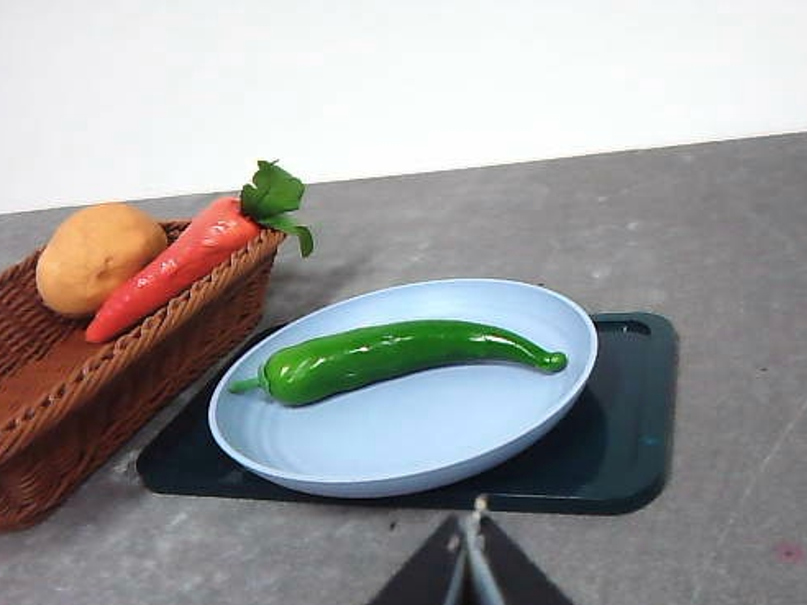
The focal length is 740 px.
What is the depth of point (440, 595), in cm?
9.7
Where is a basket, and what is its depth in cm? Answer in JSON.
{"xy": [25, 369], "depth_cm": 49.5}
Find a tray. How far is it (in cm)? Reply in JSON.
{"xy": [602, 463], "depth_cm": 32.4}
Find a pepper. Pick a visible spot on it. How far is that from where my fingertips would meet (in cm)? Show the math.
Where the fingertips would meet: pixel (473, 568), depth ≈ 12.3 cm
Pepper: pixel (314, 369), depth ≈ 39.0 cm
Ahead = object depth − fingertip depth = 39.0 − 12.3 = 26.7 cm
Right of the fingertips ≈ -8.2 cm
Down from the fingertips ≈ -4.1 cm
Straight-line distance = √(ahead² + right² + down²) = √(26.7² + (-8.2)² + (-4.1)²) = 28.2 cm
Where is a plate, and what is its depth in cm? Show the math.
Position in the image: (424, 430)
Edges: (214, 437), (596, 342)
Span in pixels = √((596 − 214)² + (437 − 342)²) = 394 px
Physical span ≈ 18.8 cm
Distance = focal length × physical span / span in pixels = 740 × 18.8 / 394 = 35.3 cm
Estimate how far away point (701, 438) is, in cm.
33.4
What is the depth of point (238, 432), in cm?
37.1
